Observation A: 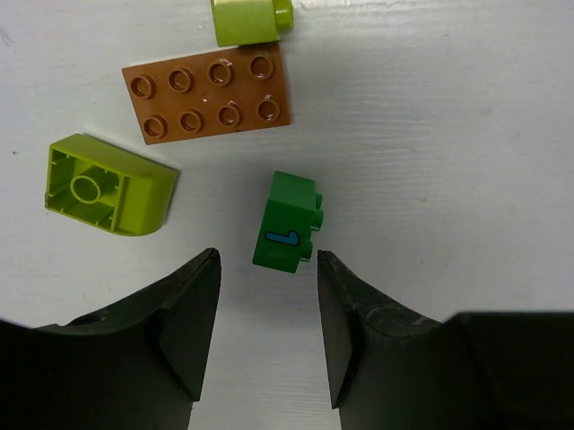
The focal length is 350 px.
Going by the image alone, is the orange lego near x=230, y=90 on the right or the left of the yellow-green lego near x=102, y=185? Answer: Right
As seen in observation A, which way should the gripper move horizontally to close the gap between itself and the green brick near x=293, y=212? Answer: Right
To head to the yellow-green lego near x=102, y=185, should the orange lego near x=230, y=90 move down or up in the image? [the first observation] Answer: Down
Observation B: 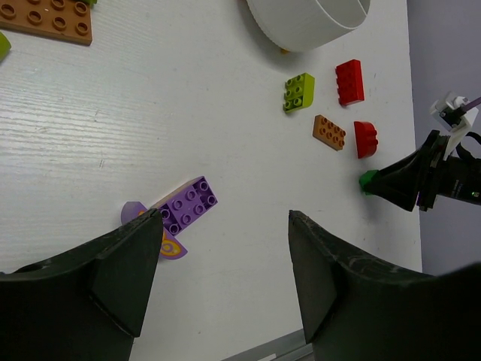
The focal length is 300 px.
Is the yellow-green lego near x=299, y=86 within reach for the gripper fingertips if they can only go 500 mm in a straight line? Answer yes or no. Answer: Yes
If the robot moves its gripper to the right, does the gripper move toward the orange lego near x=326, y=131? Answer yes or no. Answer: Yes
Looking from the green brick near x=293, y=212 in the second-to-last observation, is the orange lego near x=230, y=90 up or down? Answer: Up
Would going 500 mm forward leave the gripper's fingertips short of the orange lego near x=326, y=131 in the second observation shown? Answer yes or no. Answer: No
